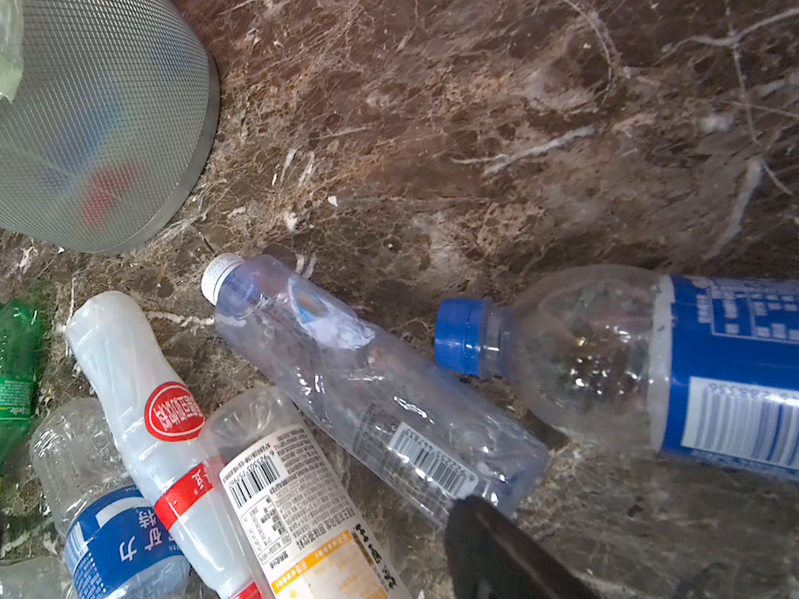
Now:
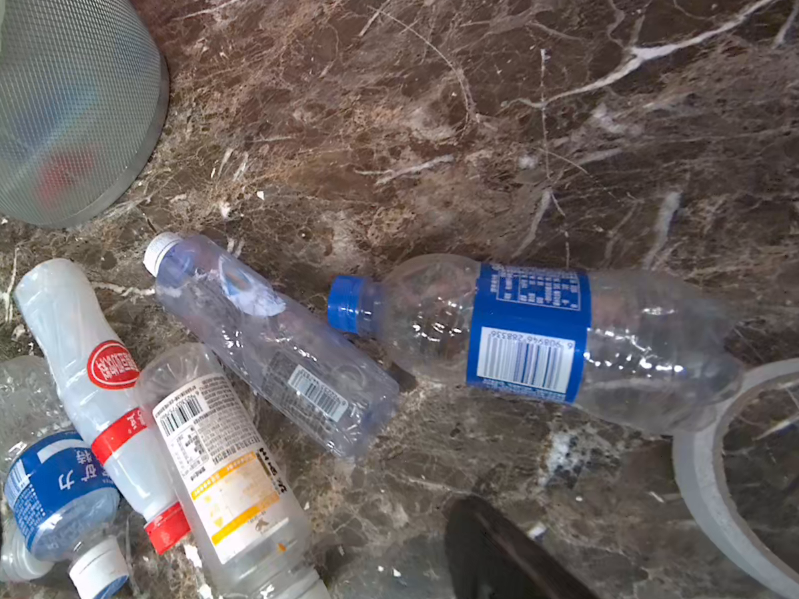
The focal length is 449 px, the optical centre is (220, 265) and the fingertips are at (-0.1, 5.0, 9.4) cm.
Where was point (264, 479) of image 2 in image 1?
[365, 570]
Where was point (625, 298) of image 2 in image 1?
out of view
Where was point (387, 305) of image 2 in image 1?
[523, 338]
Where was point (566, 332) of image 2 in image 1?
out of view
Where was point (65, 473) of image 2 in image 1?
[126, 541]
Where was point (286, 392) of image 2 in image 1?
[387, 458]
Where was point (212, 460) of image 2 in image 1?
[295, 542]
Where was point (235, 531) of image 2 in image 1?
out of view
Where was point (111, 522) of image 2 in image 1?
[181, 592]
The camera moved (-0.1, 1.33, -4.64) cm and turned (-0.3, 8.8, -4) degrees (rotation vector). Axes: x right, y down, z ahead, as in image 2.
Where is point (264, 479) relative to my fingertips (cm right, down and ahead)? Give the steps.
Match in image 1: (365, 570)
Lens distortion: small
With the camera's turn undone = (365, 570) rotated by (0.3, -8.8, 4) degrees = (271, 563)
Disparity in y = 563 - 479 = 84 px
Pixels from centre = 563 - 265 = 298 px
Depth = (focal length * move down - pixels from centre * move ahead) / disparity = (449 * 1.33 - 298 * (-4.64)) / 84 = (597.17 - (-1382.72)) / 84 = 1979.89 / 84 = 23.6 cm
Right of the camera ~ 2.3 cm
Down from the camera ~ 10.5 cm
From the fingertips = (right, down, depth) - fingertips = (2.3, 10.5, 23.6) - (-0.1, 5.0, 9.4) = (2.4, 5.5, 14.2) cm
Between the fingers? no
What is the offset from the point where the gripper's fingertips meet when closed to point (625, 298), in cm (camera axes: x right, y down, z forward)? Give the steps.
Match in image 1: out of view, so can't triangulate
Estimated depth ~ 18.1 cm
Right of the camera = (x - centre x) * depth / focal length = (625 - 220) * 18.1 / 449 = 16.3 cm
Down from the camera = (y - centre y) * depth / focal length = (298 - 265) * 18.1 / 449 = 1.3 cm
From the fingertips = (right, down, depth) - fingertips = (16.3, 1.3, 18.1) - (-0.1, 5.0, 9.4) = (16.4, -3.7, 8.7) cm
Between the fingers? no
